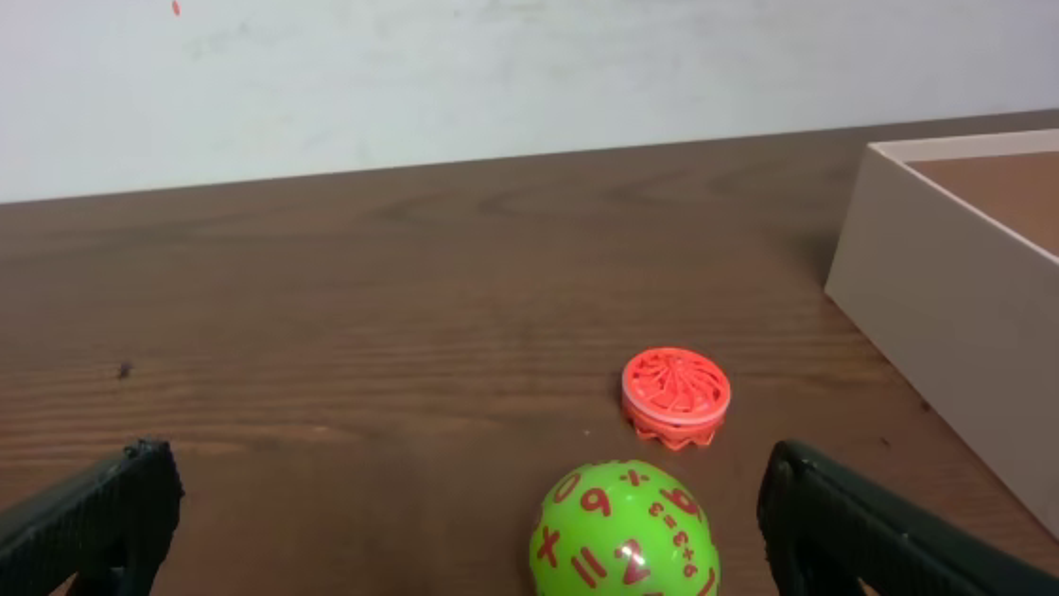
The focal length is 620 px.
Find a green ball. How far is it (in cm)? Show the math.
Position in the image: (619, 542)
Opposite edges: (536, 527), (708, 527)
Size in the image = 708 − 536 = 172 px
Actual size ≈ 5.8 cm
Depth = focal length × actual size / size in the image = 620 × 5.8 / 172 = 20.9 cm
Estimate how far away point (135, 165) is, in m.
0.592
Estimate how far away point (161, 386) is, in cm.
36.6
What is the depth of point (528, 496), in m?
0.284
